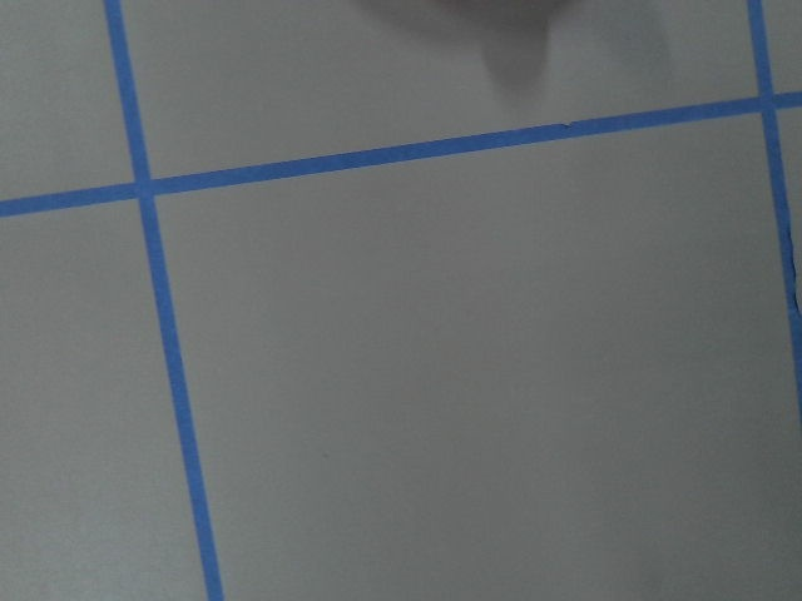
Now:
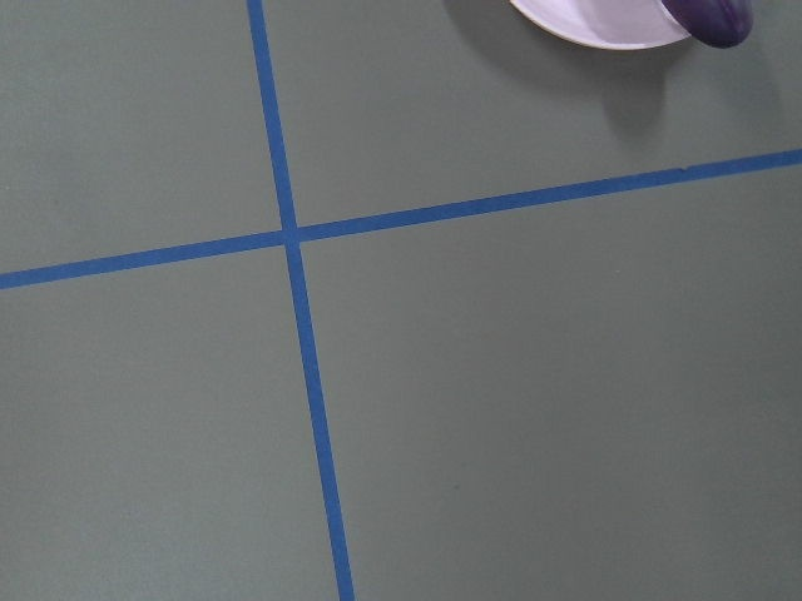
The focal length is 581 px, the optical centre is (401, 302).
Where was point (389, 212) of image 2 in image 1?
[252, 165]
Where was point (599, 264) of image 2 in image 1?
[476, 225]
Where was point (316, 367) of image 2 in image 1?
[173, 331]
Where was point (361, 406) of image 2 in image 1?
[222, 372]
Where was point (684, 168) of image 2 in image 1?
[567, 124]
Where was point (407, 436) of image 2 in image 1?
[272, 404]
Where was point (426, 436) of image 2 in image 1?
[292, 404]
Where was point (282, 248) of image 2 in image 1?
[135, 202]
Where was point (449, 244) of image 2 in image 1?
[317, 201]
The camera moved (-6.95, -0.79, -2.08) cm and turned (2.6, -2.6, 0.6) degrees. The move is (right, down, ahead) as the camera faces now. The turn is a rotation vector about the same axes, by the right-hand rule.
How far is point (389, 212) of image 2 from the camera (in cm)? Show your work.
Same point in image 1: (252, 165)
Lens distortion: small
Corrected for the turn = (252, 165) rotated by (-2.6, 2.6, -0.6) degrees = (280, 195)
Disparity in x = 280 - 389 = -109 px
Pixels from centre = 280 - 401 = -121 px
Depth = (focal length * move right - pixels from centre * move ahead) / disparity = (581 * (-6.95) - (-121) * (-2.08)) / (-109) = (-4037.95 - 251.68) / (-109) = -4289.63 / (-109) = 39.4 cm
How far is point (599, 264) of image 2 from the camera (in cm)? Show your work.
Same point in image 1: (476, 225)
Lens distortion: small
Corrected for the turn = (476, 225) rotated by (-2.6, 2.6, -0.6) degrees = (502, 250)
Disparity in x = 502 - 599 = -97 px
Pixels from centre = 502 - 401 = 101 px
Depth = (focal length * move right - pixels from centre * move ahead) / disparity = (581 * (-6.95) - 101 * (-2.08)) / (-97) = (-4037.95 - (-210.08)) / (-97) = -3827.87 / (-97) = 39.5 cm
